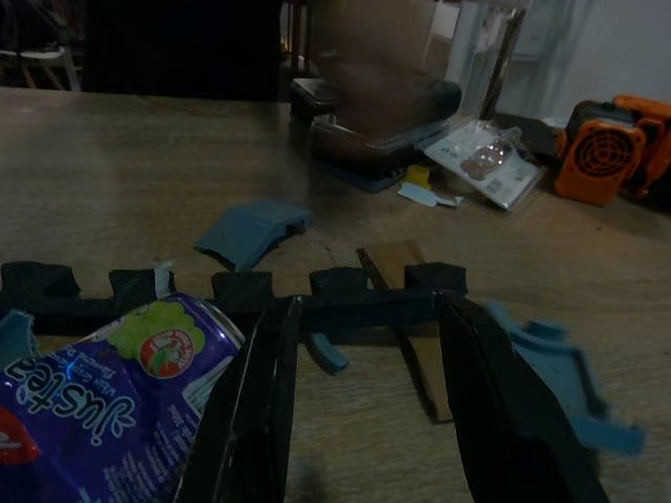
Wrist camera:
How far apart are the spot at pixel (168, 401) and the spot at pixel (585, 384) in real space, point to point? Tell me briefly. 18.5 centimetres
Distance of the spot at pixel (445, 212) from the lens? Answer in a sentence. I'd say 36.7 centimetres.
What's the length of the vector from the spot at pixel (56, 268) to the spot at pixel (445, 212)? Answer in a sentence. I get 28.3 centimetres.
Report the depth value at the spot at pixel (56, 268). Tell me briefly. Maybe 21.3 centimetres.
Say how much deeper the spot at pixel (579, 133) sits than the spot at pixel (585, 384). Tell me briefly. 18.3 centimetres more distance.
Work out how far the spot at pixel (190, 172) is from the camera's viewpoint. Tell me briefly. Looks like 37.6 centimetres.
